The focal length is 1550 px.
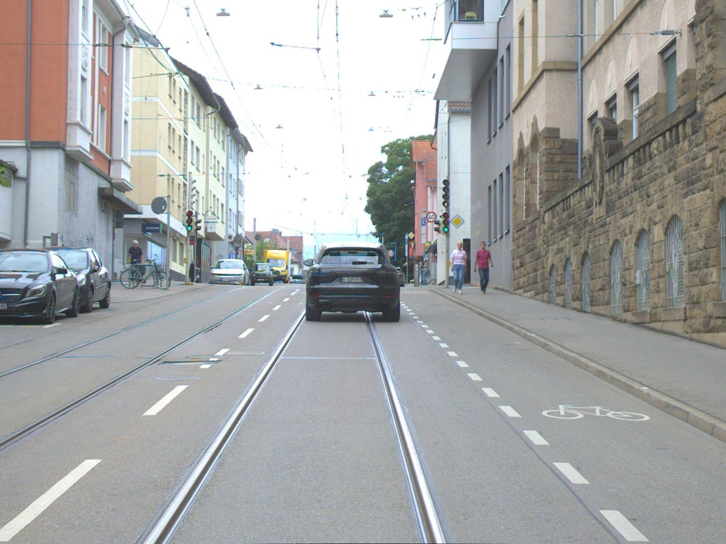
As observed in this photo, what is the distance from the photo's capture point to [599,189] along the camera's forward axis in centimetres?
3529

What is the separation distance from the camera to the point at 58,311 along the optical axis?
2908cm

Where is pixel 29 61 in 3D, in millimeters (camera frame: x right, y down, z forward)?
(-11020, -6922, 51361)

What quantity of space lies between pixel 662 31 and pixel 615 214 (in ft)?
13.5

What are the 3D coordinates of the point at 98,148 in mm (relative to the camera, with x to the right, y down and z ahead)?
(-9053, -4223, 53236)

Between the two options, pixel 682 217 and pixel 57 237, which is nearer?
pixel 682 217

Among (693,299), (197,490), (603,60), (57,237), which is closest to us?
(197,490)

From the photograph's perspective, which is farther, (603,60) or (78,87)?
(78,87)

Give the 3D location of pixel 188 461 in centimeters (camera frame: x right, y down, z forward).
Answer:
(-125, 135, 1112)

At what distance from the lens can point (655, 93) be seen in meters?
34.1

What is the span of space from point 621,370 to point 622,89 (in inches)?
803

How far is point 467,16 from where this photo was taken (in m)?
60.0

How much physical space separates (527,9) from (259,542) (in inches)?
1730

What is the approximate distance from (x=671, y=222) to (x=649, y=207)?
2074mm

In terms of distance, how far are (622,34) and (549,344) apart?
588 inches

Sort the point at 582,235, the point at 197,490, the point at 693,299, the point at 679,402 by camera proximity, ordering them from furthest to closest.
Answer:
the point at 582,235 > the point at 693,299 > the point at 679,402 > the point at 197,490

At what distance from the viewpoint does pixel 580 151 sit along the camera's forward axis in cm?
4258

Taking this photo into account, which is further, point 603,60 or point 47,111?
point 47,111

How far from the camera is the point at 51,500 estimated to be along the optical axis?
9.41m

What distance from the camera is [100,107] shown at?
54.4 meters

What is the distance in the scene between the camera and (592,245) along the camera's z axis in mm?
36171

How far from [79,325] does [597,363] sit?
11.3 metres

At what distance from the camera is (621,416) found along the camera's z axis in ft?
48.2
